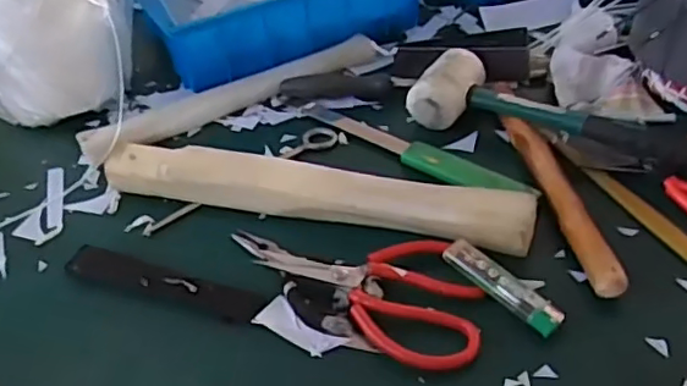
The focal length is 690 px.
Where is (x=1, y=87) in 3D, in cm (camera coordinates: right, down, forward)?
(-31.2, -9.6, 62.7)

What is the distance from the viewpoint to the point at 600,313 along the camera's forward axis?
445 mm

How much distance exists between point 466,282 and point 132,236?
0.835ft

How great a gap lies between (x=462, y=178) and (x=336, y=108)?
0.165 m

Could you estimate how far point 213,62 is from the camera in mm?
650

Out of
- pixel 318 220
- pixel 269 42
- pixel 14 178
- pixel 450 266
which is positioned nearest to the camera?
pixel 450 266

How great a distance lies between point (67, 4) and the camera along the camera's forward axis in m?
0.576

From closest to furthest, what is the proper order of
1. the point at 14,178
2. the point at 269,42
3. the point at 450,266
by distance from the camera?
the point at 450,266 → the point at 14,178 → the point at 269,42

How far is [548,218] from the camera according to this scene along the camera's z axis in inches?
20.01

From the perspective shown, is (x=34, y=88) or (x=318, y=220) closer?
(x=318, y=220)

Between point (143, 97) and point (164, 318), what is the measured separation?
0.289 metres

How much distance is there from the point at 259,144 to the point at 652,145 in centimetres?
32.1

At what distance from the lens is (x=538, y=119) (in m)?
0.565

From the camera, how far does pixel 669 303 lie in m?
0.445

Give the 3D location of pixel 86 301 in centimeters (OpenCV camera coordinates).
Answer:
(-17.8, 7.5, 47.4)

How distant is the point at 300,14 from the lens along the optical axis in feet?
2.169

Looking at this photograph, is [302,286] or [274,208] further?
[274,208]

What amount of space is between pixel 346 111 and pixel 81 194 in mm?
245

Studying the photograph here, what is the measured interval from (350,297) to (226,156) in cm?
15.8

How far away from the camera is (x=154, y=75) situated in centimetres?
75.0

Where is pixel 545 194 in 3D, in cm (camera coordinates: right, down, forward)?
(14.9, 0.1, 50.6)

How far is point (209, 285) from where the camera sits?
0.473 meters

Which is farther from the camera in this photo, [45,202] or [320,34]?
[320,34]
